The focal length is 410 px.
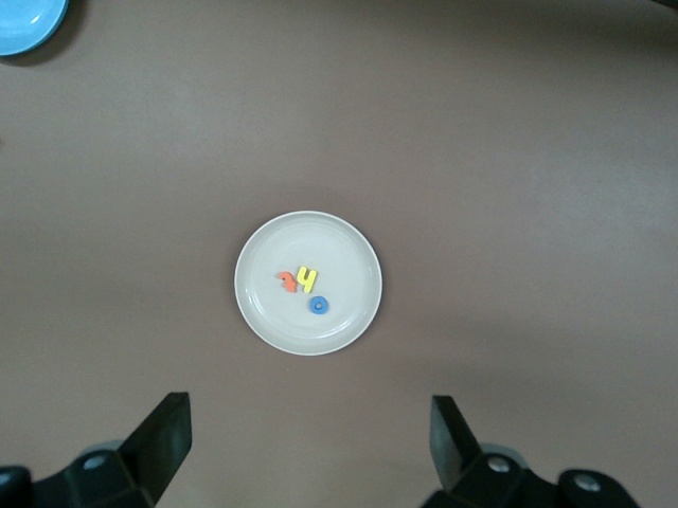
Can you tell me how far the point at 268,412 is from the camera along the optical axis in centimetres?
60.5

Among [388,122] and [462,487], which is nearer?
[462,487]

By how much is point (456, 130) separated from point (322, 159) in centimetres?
18.2

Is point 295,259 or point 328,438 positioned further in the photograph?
point 328,438

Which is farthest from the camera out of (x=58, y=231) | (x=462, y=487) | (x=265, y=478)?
(x=265, y=478)

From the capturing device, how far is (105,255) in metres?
0.579

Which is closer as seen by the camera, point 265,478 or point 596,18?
point 596,18

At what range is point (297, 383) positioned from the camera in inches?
23.56

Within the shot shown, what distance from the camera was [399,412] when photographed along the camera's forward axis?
1.965ft

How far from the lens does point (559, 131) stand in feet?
1.771

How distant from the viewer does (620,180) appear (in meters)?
0.546

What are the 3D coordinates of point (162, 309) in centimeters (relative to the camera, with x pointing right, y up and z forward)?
(-25.8, -7.8, 58.9)

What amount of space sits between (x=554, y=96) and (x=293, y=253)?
40.4 centimetres

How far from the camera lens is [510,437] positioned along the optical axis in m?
0.600

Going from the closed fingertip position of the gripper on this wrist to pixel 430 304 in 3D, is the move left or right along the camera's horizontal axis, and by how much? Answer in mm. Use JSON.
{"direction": "right", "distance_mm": 136}

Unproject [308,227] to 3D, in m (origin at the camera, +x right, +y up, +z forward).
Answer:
(-0.045, 0.039, 0.558)

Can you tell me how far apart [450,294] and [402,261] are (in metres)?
0.083

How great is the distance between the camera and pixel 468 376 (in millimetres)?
589

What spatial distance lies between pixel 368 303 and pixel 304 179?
19.0 centimetres

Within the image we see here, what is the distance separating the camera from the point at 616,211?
0.552m

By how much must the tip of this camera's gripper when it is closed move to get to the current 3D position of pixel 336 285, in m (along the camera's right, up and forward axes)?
(0.003, 0.019, 0.408)

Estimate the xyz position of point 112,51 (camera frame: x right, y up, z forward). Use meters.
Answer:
(-0.305, 0.272, 0.540)

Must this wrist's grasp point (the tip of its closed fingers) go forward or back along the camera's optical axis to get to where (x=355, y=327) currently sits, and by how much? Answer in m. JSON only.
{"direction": "forward", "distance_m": 0.404}

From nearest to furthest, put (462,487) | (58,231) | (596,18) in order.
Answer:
(462,487)
(596,18)
(58,231)

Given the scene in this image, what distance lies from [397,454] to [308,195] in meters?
0.403

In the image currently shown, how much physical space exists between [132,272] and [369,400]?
38.7cm

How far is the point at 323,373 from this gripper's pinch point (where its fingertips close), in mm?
445
